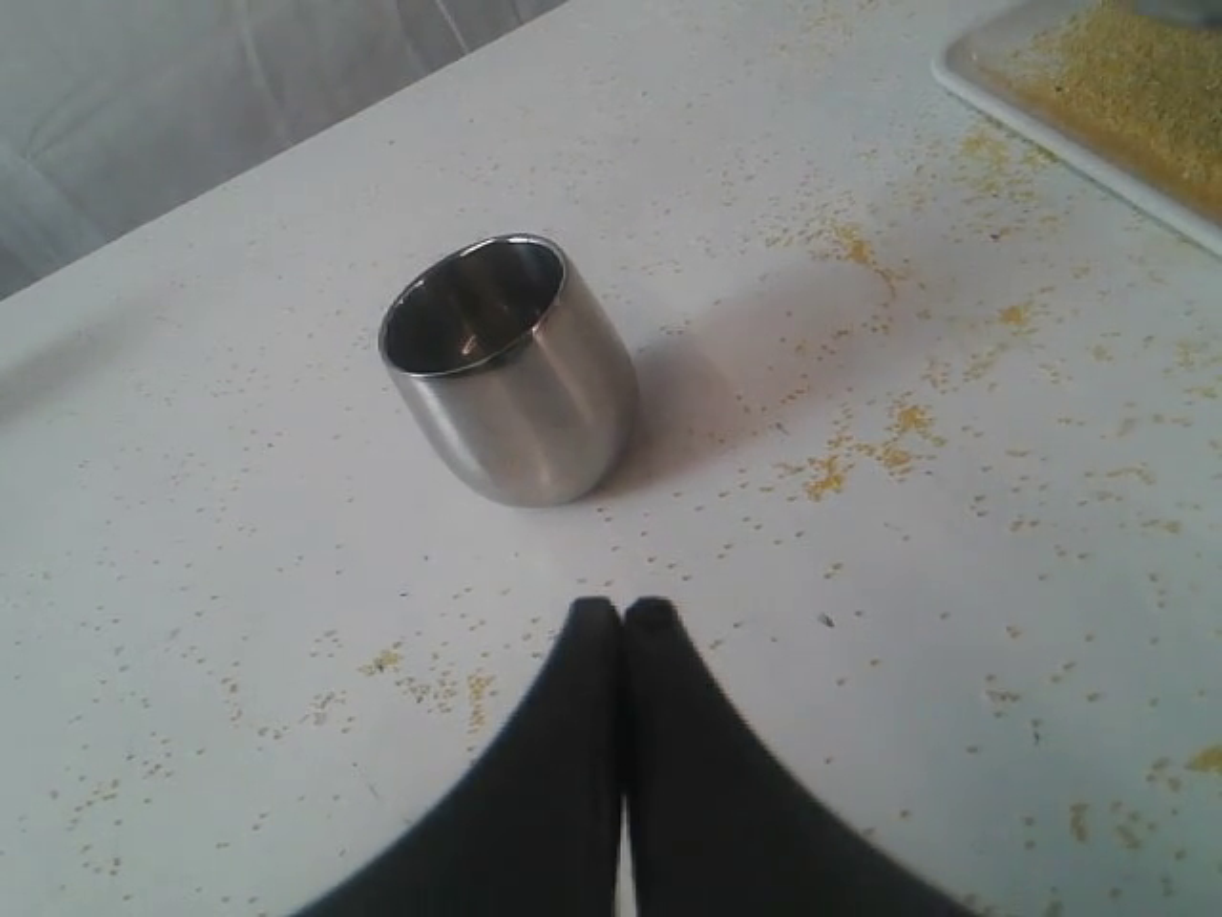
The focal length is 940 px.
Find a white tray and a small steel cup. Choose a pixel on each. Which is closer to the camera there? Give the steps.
White tray: at (965, 67), depth ≈ 42.7 cm
Small steel cup: at (506, 358), depth ≈ 27.7 cm
Depths: 27.7 < 42.7
Closer: small steel cup
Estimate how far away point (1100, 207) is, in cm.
33.8
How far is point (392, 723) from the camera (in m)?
0.292
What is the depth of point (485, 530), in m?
0.335
